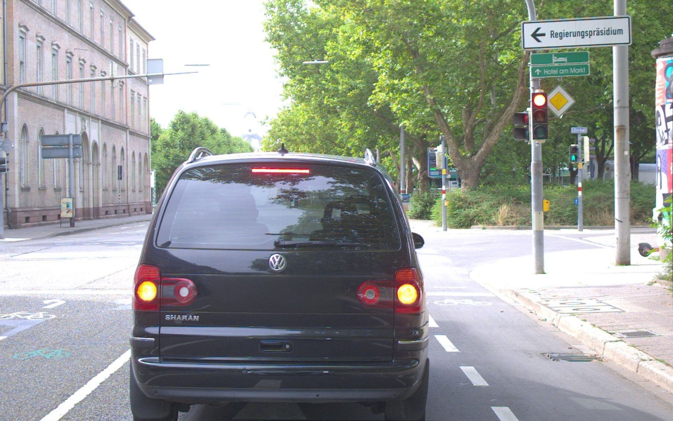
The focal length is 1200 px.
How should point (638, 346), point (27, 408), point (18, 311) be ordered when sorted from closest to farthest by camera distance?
point (27, 408)
point (638, 346)
point (18, 311)

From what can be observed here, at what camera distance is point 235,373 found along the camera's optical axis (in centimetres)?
644

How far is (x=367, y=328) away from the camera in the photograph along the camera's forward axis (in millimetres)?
6438

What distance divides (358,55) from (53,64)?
14.7m

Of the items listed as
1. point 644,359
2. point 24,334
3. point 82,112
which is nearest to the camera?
point 644,359

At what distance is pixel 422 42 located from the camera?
45.5 meters

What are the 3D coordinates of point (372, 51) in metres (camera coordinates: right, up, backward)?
(1.63, 6.51, -50.90)

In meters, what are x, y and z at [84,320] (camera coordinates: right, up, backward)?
(-2.91, -1.32, -13.98)

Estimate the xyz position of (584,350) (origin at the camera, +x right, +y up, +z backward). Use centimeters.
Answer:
(246, -141, -1181)

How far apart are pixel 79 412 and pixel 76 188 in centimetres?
5395

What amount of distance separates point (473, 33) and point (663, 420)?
3336 cm

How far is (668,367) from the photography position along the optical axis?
1001 cm

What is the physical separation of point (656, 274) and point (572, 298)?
453 cm

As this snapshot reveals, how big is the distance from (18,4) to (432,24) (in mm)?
17474

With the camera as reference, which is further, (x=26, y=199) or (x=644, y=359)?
(x=26, y=199)

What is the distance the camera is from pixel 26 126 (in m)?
50.9

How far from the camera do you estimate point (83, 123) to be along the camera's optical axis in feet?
206

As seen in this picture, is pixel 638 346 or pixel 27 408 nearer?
pixel 27 408

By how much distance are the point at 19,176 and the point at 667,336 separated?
1668 inches

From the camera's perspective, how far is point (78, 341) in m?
12.0

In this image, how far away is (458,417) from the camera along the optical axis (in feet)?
26.6

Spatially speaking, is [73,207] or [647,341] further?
[73,207]

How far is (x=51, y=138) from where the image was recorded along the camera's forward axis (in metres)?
56.6
